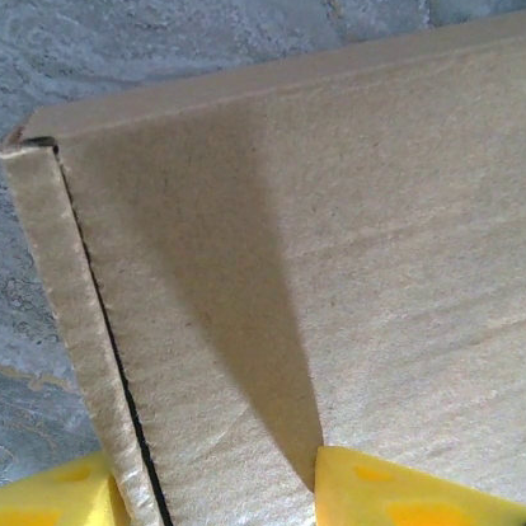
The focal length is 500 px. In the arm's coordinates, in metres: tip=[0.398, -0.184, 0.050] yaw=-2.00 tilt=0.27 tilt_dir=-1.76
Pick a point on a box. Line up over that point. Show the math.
Box: at (371, 238)
Where the gripper would land: (219, 476)
Error right in the picture ≈ 0.022 m
Error up in the picture ≈ 0.045 m
Picture right, in the arm's axes = (cos(yaw), sin(yaw)) = (cos(-2.00), sin(-2.00)) = (-0.416, -0.909)
Picture up, in the arm's axes = (-sin(yaw), cos(yaw)) = (0.909, -0.416)
Move = error right × picture right + error up × picture up = 0.022 × (-0.416, -0.909) + 0.045 × (0.909, -0.416) = (0.032, -0.039) m
Goal = tip + move = (0.398, -0.184) + (0.032, -0.039) = (0.430, -0.223) m
Length of the move = √(0.032² + (-0.039)²) = 0.050 m
Lined up already (within 0.02 m)? 0.050 ≥ 0.02, so no
